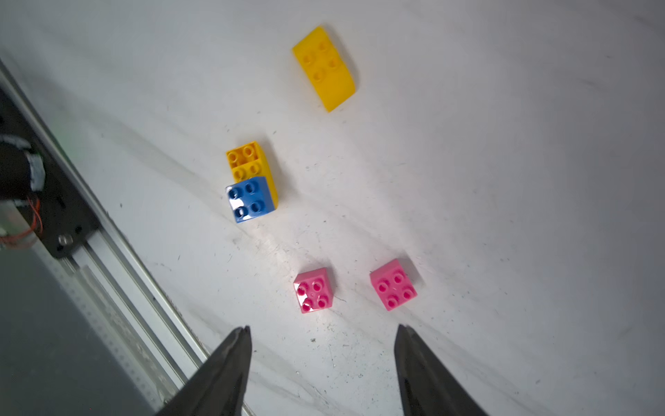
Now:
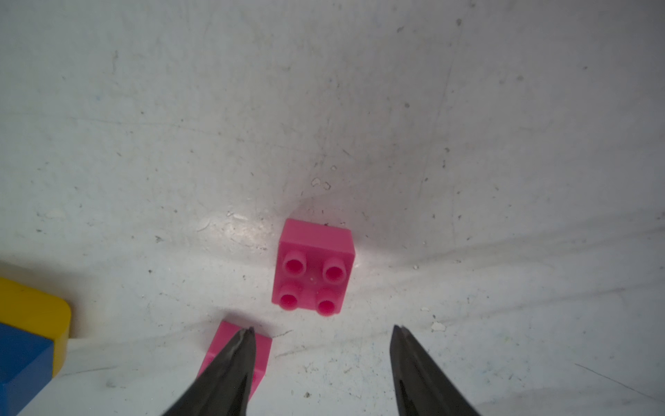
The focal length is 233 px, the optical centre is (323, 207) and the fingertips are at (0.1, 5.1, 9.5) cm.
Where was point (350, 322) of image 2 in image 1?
[372, 321]
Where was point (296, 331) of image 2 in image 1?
[346, 304]
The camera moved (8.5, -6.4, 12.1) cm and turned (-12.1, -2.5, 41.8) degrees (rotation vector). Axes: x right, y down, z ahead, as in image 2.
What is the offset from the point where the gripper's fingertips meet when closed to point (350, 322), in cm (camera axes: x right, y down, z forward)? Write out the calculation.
Match in image 1: (372, 321)
Lens distortion: small
With the camera's turn undone = (372, 321) rotated by (12.1, 2.5, -41.8) degrees = (423, 209)
Disparity in y = 209 - 322 = -113 px
Pixels from centre = 209 - 207 = 2 px
Depth = (focal length · move down - pixels from centre · move ahead) / disparity = (233 · (-6.4) - 2 · 12.1) / (-113) = (-1491.2 - 24.2) / (-113) = -1515.4 / (-113) = 13.4 cm
Right of the camera ≈ 1.6 cm
Down from the camera ≈ 6.2 cm
From the fingertips = (right, down, depth) - fingertips = (1.6, 6.2, 13.4) - (0.1, 5.1, 9.5) = (1.5, 1.1, 3.9) cm
Would closing now pinch that exact spot? no
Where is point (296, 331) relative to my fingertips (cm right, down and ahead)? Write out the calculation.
Match in image 1: (346, 304)
Lens distortion: small
With the camera's turn undone = (346, 304) rotated by (12.1, 2.5, -41.8) degrees = (394, 214)
Disparity in y = 214 - 331 = -117 px
Pixels from centre = 214 - 207 = 7 px
Depth = (focal length · move down - pixels from centre · move ahead) / disparity = (233 · (-6.4) - 7 · 12.1) / (-117) = (-1491.2 - 84.7) / (-117) = -1575.9 / (-117) = 13.5 cm
Right of the camera ≈ -1.5 cm
Down from the camera ≈ 6.6 cm
From the fingertips = (right, down, depth) - fingertips = (-1.5, 6.6, 13.5) - (0.1, 5.1, 9.5) = (-1.6, 1.5, 4.0) cm
Would closing now pinch that exact spot? no
